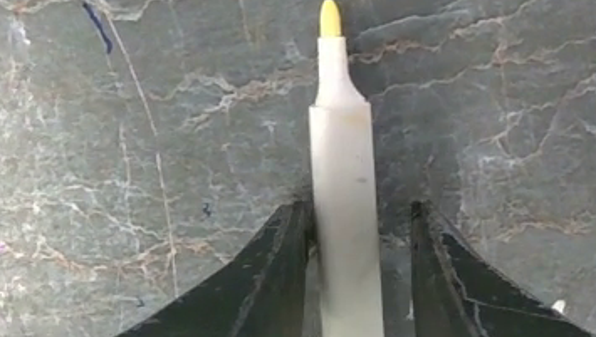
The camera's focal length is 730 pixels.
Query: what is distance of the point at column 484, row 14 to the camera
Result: about 14.7 centimetres
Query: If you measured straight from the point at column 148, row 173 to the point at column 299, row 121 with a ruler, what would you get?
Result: about 3.3 centimetres
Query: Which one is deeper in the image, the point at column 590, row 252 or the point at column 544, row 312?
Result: the point at column 590, row 252
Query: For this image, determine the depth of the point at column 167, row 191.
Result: about 15.4 centimetres
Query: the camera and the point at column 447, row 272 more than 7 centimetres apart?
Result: yes
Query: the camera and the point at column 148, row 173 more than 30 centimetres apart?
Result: no
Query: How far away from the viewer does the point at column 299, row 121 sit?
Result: about 15.1 centimetres
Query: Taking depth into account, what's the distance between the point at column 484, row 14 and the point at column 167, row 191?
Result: about 7.6 centimetres
